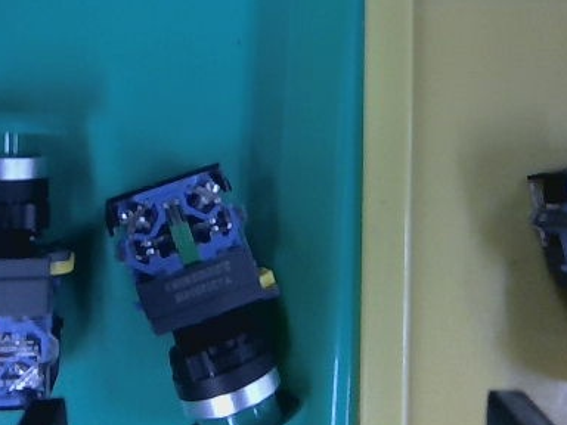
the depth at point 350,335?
about 20 cm
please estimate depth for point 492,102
about 24 cm
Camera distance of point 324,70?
about 20 cm
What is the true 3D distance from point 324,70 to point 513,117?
about 7 cm
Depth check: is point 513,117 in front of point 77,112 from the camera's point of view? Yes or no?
no
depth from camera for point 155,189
about 18 cm
